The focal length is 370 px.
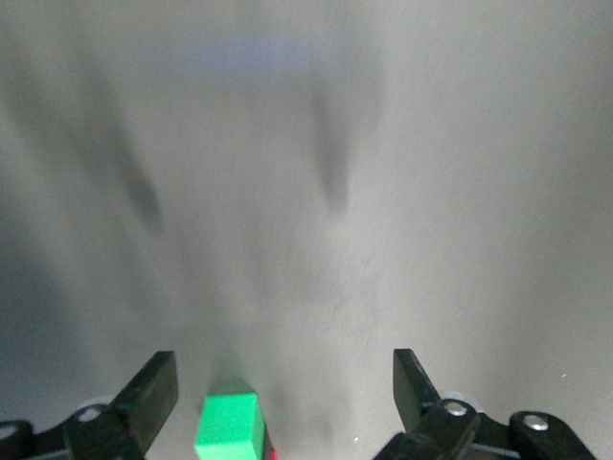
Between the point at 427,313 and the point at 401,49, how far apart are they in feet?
0.498

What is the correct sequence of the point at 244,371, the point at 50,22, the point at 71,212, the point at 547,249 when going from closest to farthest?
the point at 50,22 < the point at 71,212 < the point at 547,249 < the point at 244,371

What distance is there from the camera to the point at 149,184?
17.7 cm

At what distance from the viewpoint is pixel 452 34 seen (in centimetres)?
15.3

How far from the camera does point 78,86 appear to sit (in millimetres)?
154

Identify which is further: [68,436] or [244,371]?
[244,371]

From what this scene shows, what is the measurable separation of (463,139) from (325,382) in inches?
6.99

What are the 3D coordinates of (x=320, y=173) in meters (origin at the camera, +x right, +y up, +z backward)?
(0.005, 0.029, -0.180)

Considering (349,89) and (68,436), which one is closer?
(68,436)

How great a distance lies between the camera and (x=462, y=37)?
0.506 feet

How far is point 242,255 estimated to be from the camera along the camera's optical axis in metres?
0.201

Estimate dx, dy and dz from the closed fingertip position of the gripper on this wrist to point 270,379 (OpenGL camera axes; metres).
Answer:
(-0.016, -0.035, -0.084)

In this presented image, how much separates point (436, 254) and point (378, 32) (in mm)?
118

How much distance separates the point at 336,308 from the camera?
0.223 m

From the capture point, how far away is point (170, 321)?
219mm

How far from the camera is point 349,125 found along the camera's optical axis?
169 mm

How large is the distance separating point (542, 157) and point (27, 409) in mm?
347

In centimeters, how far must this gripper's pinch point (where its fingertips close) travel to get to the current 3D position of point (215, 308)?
7.1

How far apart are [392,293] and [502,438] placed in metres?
0.123

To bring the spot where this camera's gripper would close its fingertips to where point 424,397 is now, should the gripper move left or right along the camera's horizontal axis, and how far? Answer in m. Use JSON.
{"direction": "right", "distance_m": 0.046}

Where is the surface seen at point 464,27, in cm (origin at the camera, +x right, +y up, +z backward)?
(6.4, 8.5, -15.2)

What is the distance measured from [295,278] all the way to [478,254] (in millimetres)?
105

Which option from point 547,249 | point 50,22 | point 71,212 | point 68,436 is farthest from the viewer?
point 547,249

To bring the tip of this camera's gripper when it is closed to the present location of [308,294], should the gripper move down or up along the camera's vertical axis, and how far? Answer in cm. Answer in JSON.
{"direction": "up", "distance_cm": 2.7}

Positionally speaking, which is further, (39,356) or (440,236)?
(39,356)

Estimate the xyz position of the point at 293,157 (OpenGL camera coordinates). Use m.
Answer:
(-0.008, 0.036, -0.175)

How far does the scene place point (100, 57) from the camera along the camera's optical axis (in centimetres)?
14.9
